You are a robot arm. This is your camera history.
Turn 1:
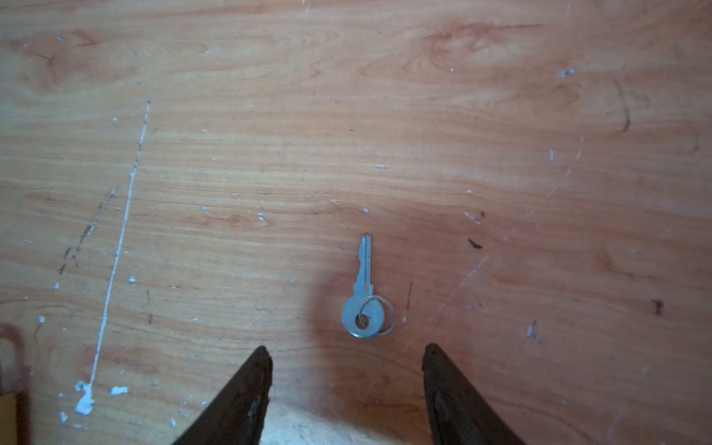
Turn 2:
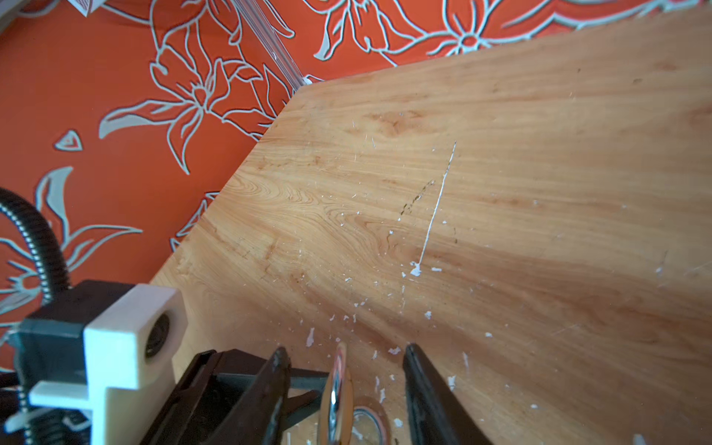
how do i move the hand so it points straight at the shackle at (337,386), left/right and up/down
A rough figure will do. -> Left 0 centimetres / down 2 centimetres.
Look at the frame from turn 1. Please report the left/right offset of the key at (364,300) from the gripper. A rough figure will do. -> Right 1 centimetre.
